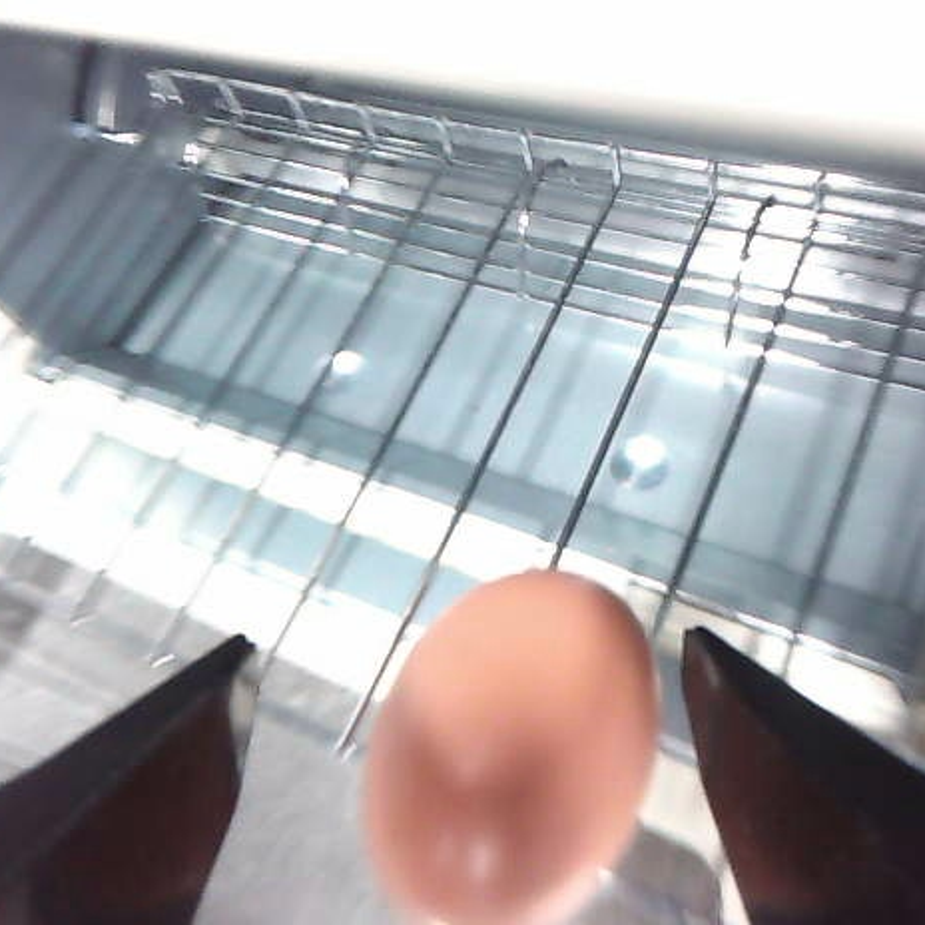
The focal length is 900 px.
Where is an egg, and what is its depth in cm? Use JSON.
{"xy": [513, 744], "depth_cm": 13.3}
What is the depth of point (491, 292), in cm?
31.4
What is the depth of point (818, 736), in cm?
9.0
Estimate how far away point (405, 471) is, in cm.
28.7
